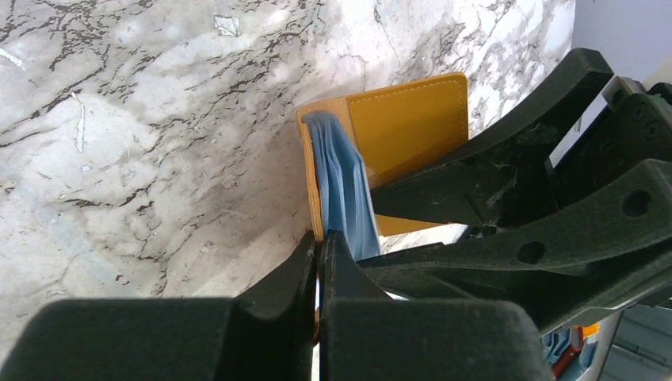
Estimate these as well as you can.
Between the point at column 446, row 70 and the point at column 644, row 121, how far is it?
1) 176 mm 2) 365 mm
1
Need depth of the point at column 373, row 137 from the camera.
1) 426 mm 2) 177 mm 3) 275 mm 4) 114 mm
2
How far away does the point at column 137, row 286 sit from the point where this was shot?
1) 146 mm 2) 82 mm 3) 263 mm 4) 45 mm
1
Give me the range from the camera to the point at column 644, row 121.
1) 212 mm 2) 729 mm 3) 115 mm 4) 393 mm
3
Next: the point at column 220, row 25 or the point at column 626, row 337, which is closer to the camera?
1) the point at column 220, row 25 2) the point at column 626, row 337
1
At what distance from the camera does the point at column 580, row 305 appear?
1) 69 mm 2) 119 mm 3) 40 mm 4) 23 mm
2
